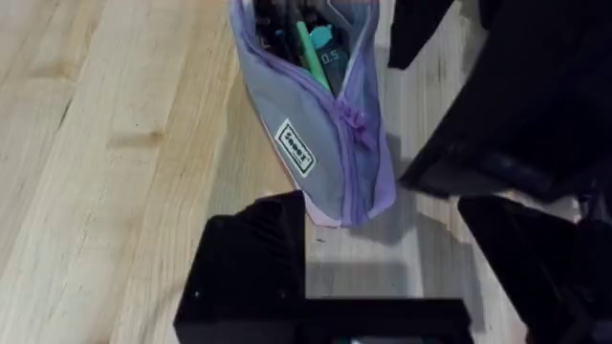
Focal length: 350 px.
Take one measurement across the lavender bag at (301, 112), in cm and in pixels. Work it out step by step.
Actual size ~ 9.1 cm
Edge pixels: (258, 116), (380, 105)
Size in the image = sqrt((380 - 258)**2 + (116 - 105)**2) = 122 px
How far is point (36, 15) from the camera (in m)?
0.342
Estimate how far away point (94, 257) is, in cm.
26.6
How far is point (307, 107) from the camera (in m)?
0.222
